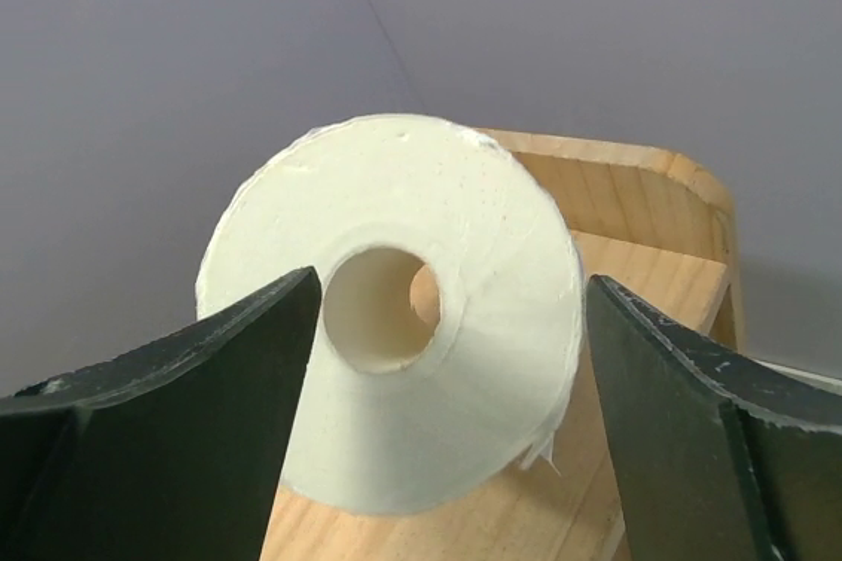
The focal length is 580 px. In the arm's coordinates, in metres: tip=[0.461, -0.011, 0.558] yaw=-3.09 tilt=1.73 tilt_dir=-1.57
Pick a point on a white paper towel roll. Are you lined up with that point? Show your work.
White paper towel roll: pixel (448, 420)
Going straight down, the gripper lands at: (459, 301)
Gap right in the image ≈ -0.010 m
Gap up in the image ≈ -0.021 m
Image right, in the arm's axes = (cos(yaw), sin(yaw)) = (cos(-3.09), sin(-3.09)) = (-0.999, -0.052)
Image up, in the arm's axes = (-sin(yaw), cos(yaw)) = (0.052, -0.999)
Move = gap right * image right + gap up * image up = -0.010 * (-0.999, -0.052) + (-0.021) * (0.052, -0.999) = (0.009, 0.021) m
Target = tip + move = (0.461, -0.011) + (0.009, 0.021) = (0.470, 0.010) m
Length of the move = sqrt(0.009^2 + 0.021^2) = 0.023 m
Lined up (within 0.02 m)? 0.023 >= 0.02, so no
